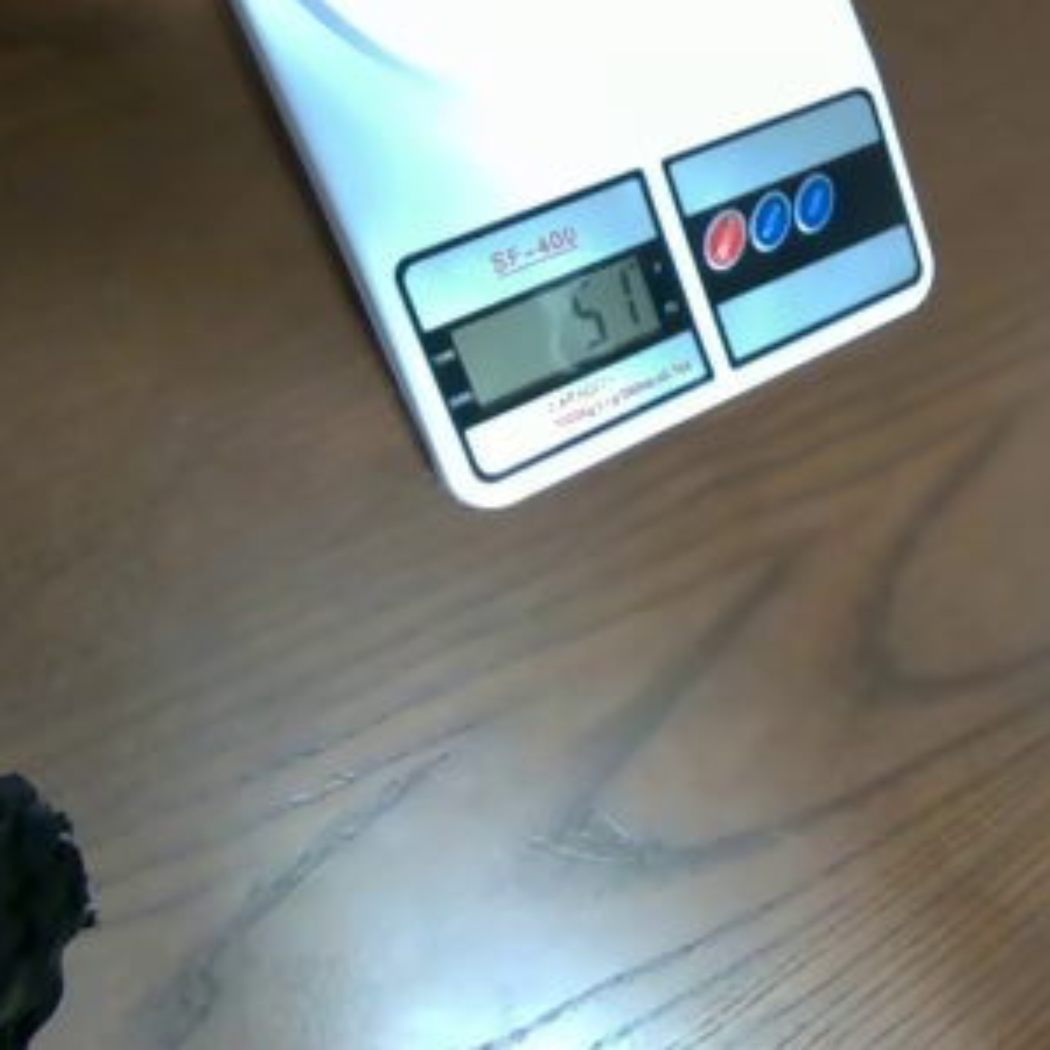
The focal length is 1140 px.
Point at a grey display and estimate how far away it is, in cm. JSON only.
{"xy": [561, 330], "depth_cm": 27.3}
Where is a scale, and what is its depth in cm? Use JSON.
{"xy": [600, 155], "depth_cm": 27.4}
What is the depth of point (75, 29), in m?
0.252
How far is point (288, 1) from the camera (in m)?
0.247
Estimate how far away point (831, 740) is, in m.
0.317
